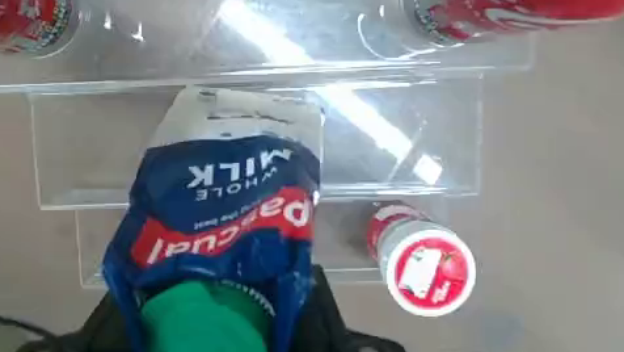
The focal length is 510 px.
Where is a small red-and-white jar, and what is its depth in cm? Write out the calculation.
Location: (425, 259)
Endpoints: (394, 301), (439, 225)
Apparent size = sqrt((439 - 394)^2 + (301 - 225)^2) = 88 px
Actual size ≈ 5.4 cm
Depth = focal length * actual size / apparent size = 510 * 5.4 / 88 = 31.3 cm
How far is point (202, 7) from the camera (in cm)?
25.6
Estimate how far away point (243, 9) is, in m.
0.257
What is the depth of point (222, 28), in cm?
25.8
